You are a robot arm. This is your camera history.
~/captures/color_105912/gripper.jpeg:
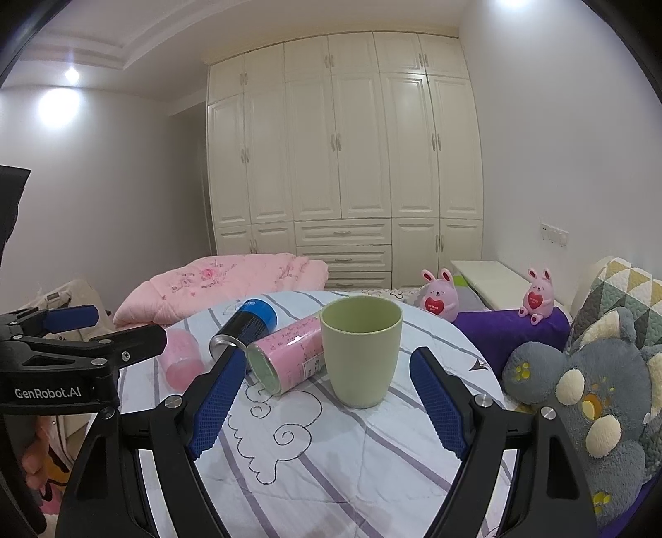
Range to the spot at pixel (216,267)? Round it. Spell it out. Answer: five feet
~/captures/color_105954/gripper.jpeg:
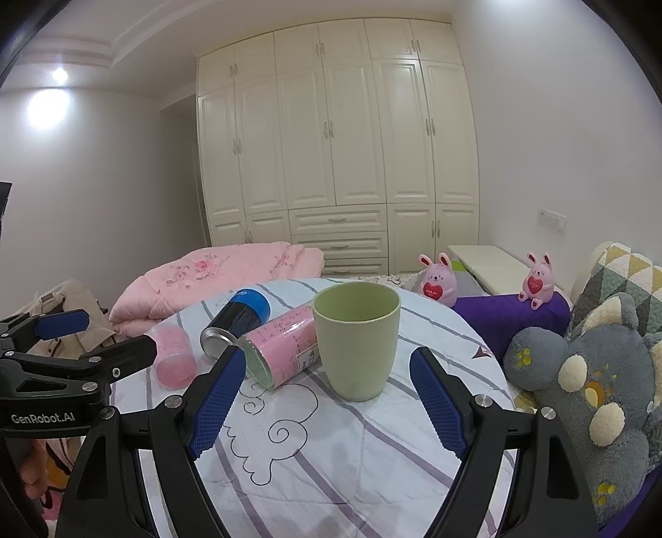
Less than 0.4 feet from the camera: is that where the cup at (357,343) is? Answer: nope
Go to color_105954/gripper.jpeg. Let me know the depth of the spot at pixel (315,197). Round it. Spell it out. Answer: six feet
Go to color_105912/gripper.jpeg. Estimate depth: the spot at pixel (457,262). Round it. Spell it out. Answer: five feet
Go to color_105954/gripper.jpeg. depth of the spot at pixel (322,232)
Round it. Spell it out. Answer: seven feet
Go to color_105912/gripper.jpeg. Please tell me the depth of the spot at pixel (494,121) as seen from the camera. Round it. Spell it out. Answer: four feet
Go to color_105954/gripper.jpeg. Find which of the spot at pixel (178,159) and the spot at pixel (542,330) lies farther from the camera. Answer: the spot at pixel (178,159)
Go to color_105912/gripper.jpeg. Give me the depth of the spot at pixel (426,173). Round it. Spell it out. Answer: six feet
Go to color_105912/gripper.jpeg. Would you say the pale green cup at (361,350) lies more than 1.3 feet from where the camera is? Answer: nope
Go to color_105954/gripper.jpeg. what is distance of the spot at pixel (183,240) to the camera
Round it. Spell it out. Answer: ten feet
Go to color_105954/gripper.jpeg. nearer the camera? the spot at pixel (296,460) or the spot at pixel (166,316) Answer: the spot at pixel (296,460)
